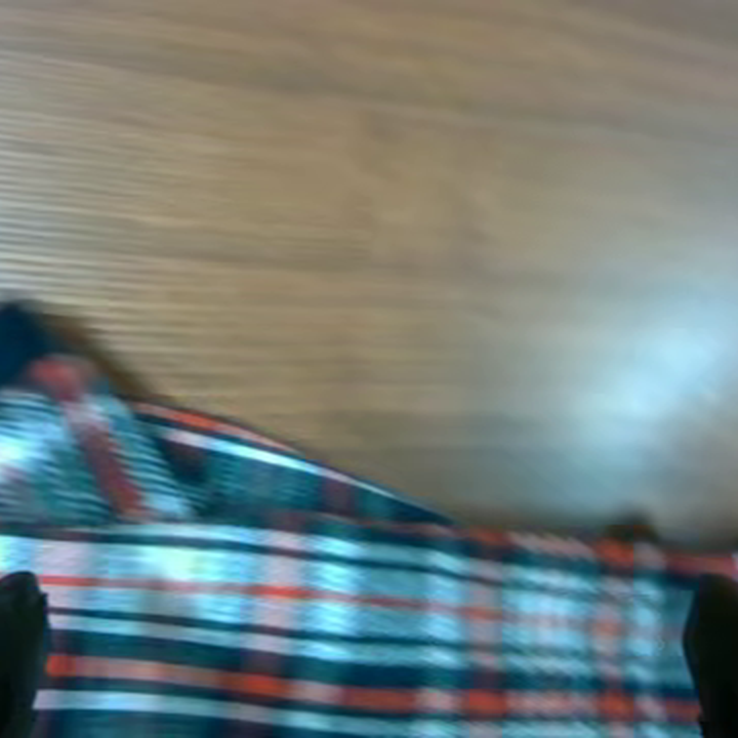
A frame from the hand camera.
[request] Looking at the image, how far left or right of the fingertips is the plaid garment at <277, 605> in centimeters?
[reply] left 2.7cm
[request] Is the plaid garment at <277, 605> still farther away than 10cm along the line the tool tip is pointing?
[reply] nope
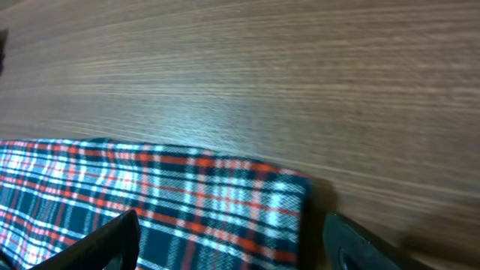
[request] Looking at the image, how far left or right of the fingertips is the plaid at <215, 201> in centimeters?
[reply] left 1.3cm
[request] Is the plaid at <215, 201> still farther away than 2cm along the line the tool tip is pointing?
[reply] yep
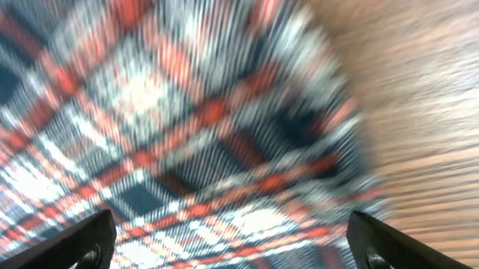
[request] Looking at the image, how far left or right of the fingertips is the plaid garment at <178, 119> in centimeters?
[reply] left 2.1cm
